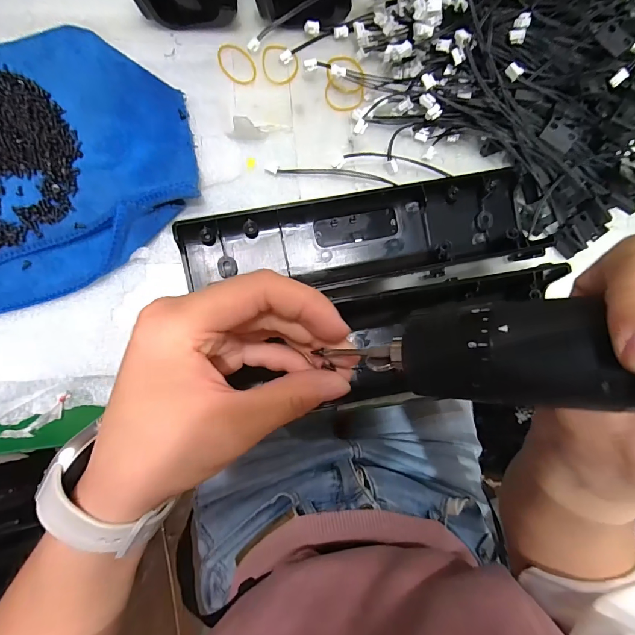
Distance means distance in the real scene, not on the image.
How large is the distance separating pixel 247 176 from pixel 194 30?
0.116 metres

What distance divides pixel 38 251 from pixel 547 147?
0.362 meters

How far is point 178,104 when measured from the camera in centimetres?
25.8

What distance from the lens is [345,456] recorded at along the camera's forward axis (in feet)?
1.350

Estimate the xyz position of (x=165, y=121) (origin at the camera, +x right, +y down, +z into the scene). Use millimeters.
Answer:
(-106, -138, 257)

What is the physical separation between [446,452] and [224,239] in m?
0.358

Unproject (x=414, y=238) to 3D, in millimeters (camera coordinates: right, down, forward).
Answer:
(71, -58, 266)

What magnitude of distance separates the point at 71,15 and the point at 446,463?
541 mm

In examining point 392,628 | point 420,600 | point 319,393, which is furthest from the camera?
point 420,600

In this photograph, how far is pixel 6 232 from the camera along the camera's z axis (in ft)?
0.794

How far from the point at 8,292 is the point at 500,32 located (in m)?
0.383

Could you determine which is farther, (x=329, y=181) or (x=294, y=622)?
(x=329, y=181)

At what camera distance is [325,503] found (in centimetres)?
37.1

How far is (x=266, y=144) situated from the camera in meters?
0.272

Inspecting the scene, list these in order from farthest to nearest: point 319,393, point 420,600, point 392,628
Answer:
point 420,600 > point 392,628 > point 319,393

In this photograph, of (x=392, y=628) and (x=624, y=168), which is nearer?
(x=392, y=628)

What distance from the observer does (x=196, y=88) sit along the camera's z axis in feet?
0.867

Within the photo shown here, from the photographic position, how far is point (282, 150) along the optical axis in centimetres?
27.4

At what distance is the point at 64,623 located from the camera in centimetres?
19.8

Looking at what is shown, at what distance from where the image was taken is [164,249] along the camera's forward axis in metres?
0.253

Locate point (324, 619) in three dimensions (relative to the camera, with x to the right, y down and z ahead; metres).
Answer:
(0.004, 0.178, 0.217)

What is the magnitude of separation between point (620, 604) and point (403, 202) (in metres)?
0.278

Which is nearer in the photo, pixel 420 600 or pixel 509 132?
pixel 420 600
